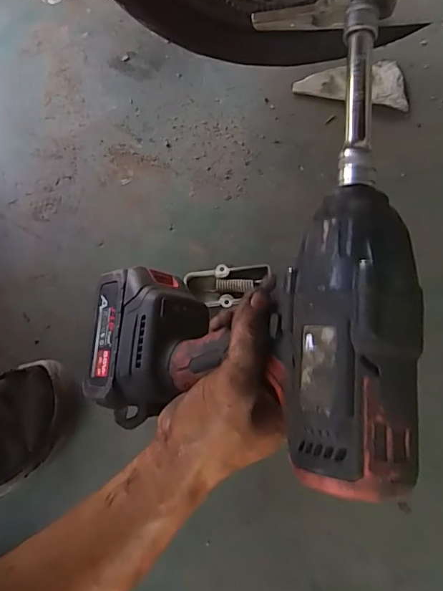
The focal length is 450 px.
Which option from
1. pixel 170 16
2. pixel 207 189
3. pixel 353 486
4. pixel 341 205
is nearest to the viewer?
pixel 353 486

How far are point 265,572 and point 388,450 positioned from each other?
0.313 m

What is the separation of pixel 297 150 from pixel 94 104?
0.886 ft

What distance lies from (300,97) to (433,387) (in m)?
0.380

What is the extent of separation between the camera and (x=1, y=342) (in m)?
0.509

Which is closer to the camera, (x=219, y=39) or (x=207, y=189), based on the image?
(x=219, y=39)

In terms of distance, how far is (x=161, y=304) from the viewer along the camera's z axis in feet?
1.145

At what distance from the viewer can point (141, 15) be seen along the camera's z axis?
437mm

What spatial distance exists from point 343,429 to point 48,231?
0.431 m

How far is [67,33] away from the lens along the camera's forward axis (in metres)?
0.580

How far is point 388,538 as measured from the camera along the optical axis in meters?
0.488

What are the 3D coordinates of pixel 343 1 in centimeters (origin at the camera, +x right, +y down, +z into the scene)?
(8.6, -20.9, 30.9)

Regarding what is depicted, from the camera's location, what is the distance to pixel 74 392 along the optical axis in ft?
1.552

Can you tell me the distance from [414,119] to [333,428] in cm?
49.1

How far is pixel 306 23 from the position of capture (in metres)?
0.327

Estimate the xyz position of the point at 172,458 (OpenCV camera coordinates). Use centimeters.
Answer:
(-3.0, 9.6, 27.9)

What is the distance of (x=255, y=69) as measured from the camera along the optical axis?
1.887 feet

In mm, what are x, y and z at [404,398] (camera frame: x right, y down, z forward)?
(88, 49, 232)

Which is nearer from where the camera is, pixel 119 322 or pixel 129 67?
pixel 119 322

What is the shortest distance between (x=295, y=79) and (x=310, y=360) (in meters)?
0.462

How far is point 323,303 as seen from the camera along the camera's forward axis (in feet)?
0.782

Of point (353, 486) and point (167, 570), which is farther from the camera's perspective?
point (167, 570)

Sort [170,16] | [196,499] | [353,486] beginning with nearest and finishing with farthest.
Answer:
[353,486] < [196,499] < [170,16]
